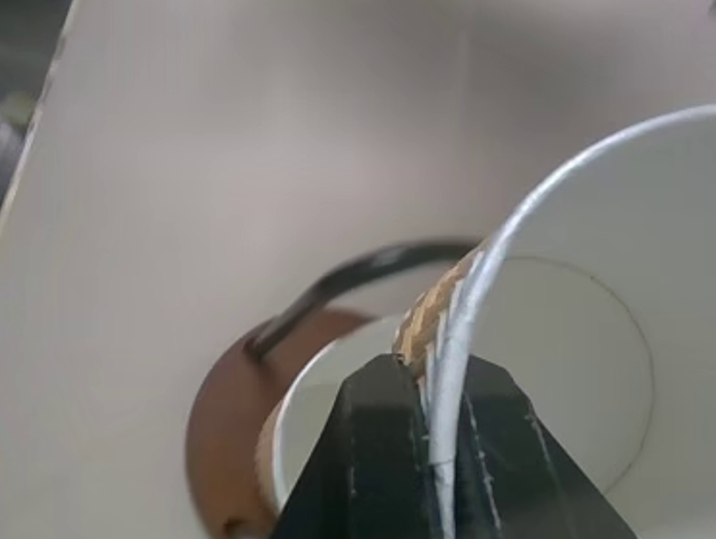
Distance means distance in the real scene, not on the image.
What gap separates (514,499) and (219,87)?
0.27 m

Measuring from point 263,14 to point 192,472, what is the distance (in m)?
0.19

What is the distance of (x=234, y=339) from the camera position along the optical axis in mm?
283

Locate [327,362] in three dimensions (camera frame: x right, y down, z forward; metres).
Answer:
(-0.009, 0.027, 0.223)

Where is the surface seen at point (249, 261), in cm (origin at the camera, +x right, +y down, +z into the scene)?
(-4.1, -0.3, 29.2)

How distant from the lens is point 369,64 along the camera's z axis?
32.8cm

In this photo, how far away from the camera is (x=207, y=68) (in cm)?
30.6

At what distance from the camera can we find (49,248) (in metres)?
0.27

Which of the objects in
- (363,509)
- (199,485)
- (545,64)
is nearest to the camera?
(363,509)

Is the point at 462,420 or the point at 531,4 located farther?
the point at 531,4

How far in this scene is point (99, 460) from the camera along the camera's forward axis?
0.26 metres

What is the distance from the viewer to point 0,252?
26.8 centimetres

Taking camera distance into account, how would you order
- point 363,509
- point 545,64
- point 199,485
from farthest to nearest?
point 545,64 → point 199,485 → point 363,509

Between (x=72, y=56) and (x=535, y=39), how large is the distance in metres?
0.20

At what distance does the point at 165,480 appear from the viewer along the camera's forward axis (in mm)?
264

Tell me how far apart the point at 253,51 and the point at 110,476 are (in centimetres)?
17.5

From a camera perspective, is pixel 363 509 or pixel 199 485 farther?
pixel 199 485

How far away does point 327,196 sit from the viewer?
0.31 metres

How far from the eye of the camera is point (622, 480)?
148 millimetres

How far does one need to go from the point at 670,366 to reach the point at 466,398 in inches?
3.42

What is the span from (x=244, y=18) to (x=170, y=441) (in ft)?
0.56

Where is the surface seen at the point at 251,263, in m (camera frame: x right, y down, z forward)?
(-0.041, -0.002, 0.292)

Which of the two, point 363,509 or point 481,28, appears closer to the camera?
point 363,509
